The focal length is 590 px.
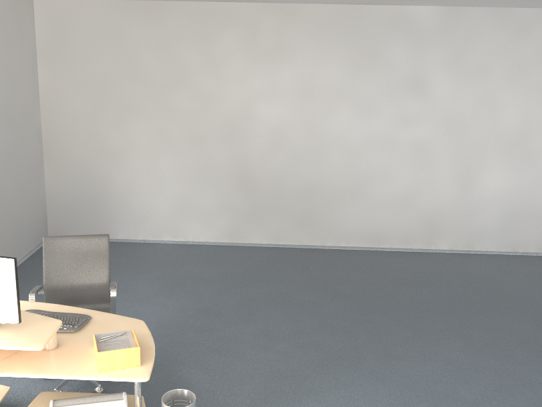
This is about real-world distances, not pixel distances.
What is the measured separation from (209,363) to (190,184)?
3.22 m

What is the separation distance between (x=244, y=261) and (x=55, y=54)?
339cm

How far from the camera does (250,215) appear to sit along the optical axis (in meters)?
7.60

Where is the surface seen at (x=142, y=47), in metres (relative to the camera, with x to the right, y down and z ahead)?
(-1.55, -1.87, 7.10)

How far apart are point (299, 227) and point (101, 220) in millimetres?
2556

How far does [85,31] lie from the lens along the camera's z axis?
7049 mm

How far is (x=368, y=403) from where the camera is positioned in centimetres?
425

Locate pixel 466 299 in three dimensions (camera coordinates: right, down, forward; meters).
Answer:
(2.02, 0.99, 6.20)

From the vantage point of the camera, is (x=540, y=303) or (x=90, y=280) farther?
(x=540, y=303)

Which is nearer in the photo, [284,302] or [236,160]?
[284,302]

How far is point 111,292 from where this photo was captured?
409cm

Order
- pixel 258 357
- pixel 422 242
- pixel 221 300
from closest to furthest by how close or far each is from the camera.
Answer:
pixel 258 357, pixel 221 300, pixel 422 242

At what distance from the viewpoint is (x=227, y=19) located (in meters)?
7.02

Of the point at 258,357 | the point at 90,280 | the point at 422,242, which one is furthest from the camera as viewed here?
the point at 422,242

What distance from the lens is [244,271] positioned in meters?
6.76

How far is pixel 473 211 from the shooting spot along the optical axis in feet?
24.9

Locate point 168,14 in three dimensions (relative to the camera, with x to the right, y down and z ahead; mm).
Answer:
(-1223, -2242, 7006)

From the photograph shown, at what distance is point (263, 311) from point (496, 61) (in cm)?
412

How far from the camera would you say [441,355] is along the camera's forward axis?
16.4ft

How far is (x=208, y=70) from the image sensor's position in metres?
7.17

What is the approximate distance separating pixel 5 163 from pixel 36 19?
1897 mm

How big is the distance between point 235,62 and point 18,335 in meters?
4.75

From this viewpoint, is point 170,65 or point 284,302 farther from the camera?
point 170,65
